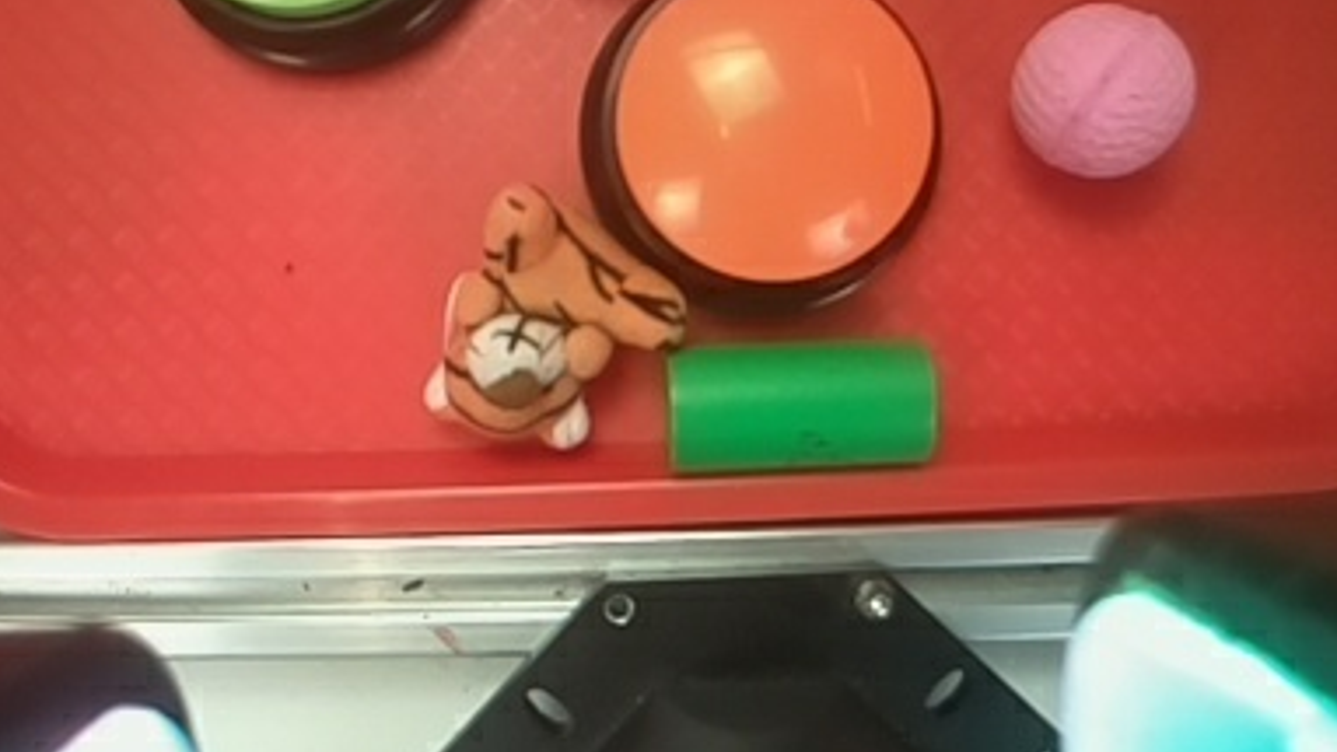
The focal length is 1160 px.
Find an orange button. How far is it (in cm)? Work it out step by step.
Location: (764, 120)
Edges: (642, 251), (887, 7)
Size in the image = √((887 - 642)² + (251 - 7)²) = 346 px
Actual size ≈ 7.8 cm
Depth = focal length × actual size / size in the image = 1160 × 7.8 / 346 = 26.2 cm
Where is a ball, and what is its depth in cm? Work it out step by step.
Location: (1104, 92)
Edges: (1013, 92), (1195, 92)
Size in the image = 1195 - 1013 = 182 px
Actual size ≈ 4.1 cm
Depth = focal length × actual size / size in the image = 1160 × 4.1 / 182 = 26.1 cm
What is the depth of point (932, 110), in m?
0.261
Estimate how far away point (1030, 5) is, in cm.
29.3
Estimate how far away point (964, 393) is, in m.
0.289
